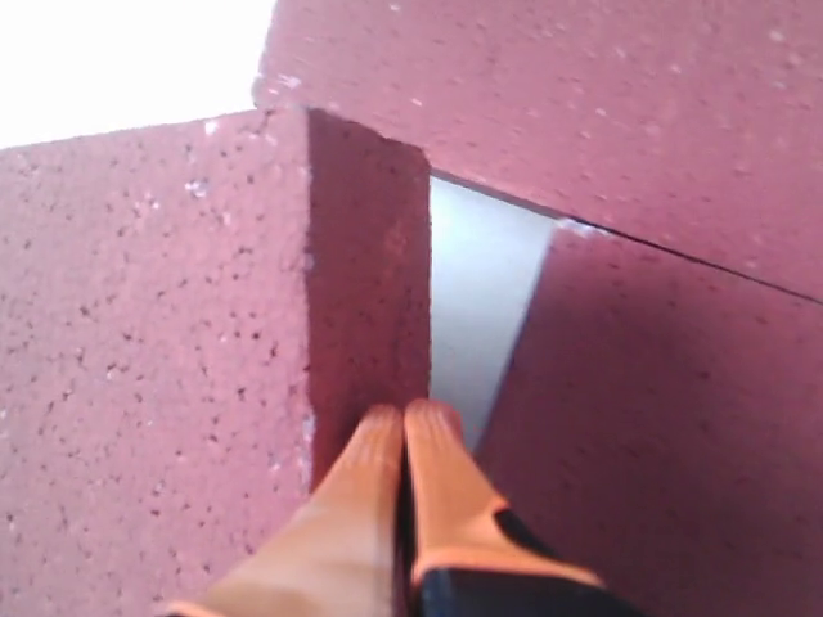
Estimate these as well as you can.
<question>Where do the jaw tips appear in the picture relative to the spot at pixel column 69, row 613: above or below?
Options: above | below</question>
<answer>above</answer>
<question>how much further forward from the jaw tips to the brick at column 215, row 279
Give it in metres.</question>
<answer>0.006 metres</answer>
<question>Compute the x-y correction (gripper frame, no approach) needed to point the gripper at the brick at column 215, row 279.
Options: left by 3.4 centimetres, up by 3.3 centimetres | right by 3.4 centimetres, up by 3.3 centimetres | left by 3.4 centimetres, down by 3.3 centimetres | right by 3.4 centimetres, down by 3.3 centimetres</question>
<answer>left by 3.4 centimetres, up by 3.3 centimetres</answer>
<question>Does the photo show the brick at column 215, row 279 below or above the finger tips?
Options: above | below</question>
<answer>above</answer>
